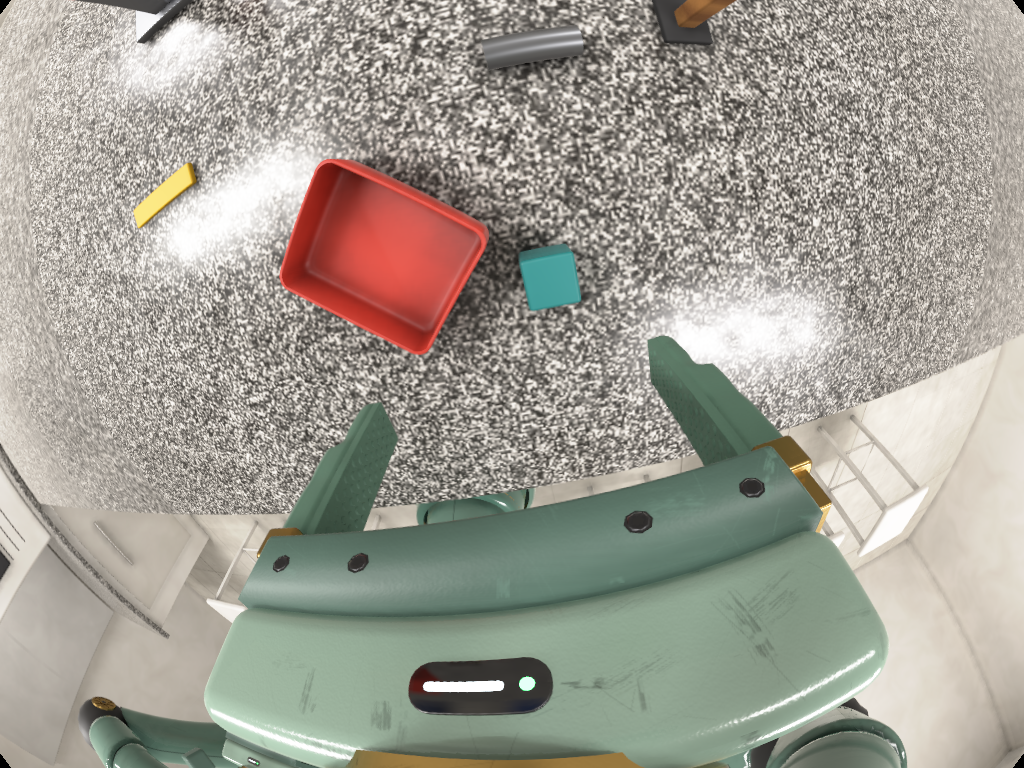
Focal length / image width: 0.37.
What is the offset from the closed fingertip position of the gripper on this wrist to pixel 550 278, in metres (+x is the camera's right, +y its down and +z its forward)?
(0.027, -0.079, 0.114)

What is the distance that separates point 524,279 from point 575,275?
3.7 centimetres

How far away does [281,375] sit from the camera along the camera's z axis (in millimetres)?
353

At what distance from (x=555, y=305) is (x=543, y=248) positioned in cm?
4.9

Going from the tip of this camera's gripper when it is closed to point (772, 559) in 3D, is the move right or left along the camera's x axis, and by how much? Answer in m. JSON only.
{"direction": "right", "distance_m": 0.035}

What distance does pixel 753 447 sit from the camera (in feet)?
0.25

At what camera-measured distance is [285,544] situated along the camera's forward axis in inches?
2.72

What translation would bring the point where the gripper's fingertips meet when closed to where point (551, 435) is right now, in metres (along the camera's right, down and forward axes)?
(0.040, 0.050, 0.238)

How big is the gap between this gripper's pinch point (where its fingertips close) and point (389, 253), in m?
0.20

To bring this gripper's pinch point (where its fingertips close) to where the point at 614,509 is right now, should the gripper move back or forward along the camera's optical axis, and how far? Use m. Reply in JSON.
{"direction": "back", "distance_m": 0.093}

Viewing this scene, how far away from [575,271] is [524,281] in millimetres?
38

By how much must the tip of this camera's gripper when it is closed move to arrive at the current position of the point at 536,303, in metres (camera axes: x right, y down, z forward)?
(0.017, -0.063, 0.124)

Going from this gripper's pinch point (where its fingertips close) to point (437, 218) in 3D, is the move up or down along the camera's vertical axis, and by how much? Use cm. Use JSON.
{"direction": "up", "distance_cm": 13.4}

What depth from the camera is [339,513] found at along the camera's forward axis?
4.09 inches

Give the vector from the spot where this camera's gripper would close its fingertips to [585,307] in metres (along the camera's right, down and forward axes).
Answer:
(0.062, -0.069, 0.167)

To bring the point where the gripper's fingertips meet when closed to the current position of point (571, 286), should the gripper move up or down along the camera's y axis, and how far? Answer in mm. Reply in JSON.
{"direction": "up", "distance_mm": 75}

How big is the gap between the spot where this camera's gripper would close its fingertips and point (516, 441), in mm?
248

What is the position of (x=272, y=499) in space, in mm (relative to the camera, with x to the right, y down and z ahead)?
(-345, 167, 456)

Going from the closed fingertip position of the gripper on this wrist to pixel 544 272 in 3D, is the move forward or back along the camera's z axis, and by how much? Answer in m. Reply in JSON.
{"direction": "forward", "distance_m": 0.112}

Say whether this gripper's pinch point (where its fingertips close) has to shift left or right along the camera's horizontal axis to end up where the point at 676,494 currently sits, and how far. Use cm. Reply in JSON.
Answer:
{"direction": "right", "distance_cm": 2.7}
